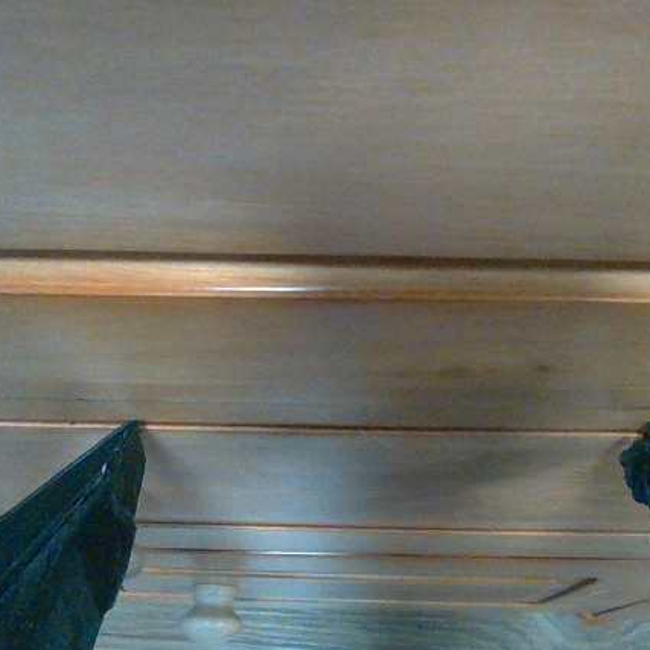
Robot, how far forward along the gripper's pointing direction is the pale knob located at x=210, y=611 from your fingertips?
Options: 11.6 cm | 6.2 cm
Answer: 6.2 cm
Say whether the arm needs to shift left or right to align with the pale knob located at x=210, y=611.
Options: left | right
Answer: left
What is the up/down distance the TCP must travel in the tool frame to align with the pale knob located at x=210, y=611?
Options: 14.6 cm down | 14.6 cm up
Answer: 14.6 cm down
